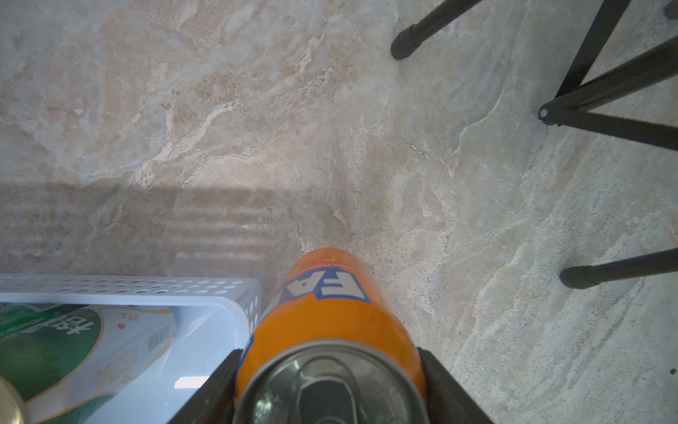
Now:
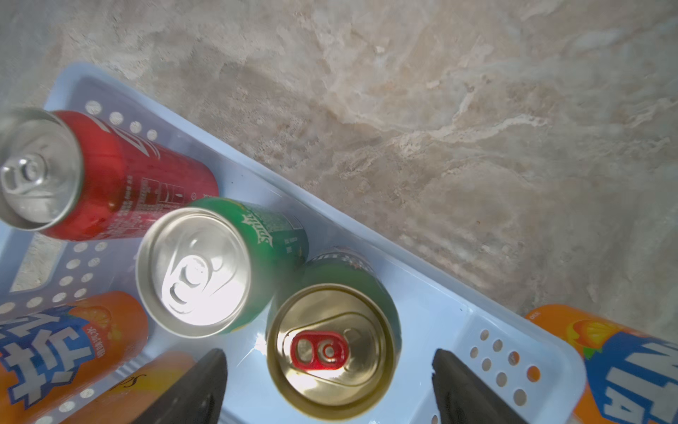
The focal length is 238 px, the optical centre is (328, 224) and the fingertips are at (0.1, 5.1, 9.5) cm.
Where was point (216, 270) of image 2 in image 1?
out of view
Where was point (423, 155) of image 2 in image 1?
[159, 180]
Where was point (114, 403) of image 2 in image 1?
out of view
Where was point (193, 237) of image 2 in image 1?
out of view
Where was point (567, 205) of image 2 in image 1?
[286, 159]
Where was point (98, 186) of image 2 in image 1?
out of view
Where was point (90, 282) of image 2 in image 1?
out of view
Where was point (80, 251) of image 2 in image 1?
out of view
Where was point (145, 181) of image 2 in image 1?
out of view
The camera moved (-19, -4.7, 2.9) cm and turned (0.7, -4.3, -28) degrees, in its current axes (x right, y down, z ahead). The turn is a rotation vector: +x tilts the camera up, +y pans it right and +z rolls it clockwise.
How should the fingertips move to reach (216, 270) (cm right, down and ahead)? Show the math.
Match in image 1: out of view, so can't triangulate
Estimated depth ≈ 10.8 cm
Right of the camera ≈ -5.0 cm
Down from the camera ≈ 1.9 cm
From the fingertips = (right, down, depth) - fingertips = (-5.0, 1.9, 10.8) - (0.1, 5.1, 9.5) = (-5.1, -3.2, 1.3) cm
Between the fingers? no
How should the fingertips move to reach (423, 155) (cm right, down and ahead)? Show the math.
Match in image 1: (159, 180)
Lens distortion: small
Without the rotation = (159, 180) rotated by (-0.7, 4.3, 28) degrees = (222, 118)
Disparity in x = 222 - 423 = -201 px
Pixels from centre = 222 - 328 = -106 px
Depth = (focal length * move right - pixels from centre * move ahead) / disparity = (238 * (-19) - (-106) * 2.9) / (-201) = (-4522 - (-307.4)) / (-201) = -4214.6 / (-201) = 21.0 cm
Right of the camera ≈ 8.4 cm
Down from the camera ≈ -5.7 cm
From the fingertips = (right, down, depth) - fingertips = (8.4, -5.7, 21.0) - (0.1, 5.1, 9.5) = (8.3, -10.8, 11.5) cm
Between the fingers? no
